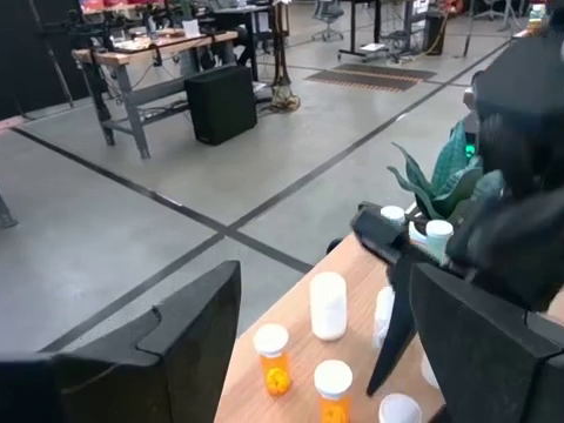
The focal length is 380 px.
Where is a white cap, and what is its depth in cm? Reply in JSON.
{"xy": [334, 376], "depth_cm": 26.3}
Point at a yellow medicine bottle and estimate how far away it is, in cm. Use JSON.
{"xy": [270, 336], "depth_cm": 29.5}
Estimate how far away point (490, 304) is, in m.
0.080
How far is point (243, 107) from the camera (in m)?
3.593
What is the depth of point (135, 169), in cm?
315.3
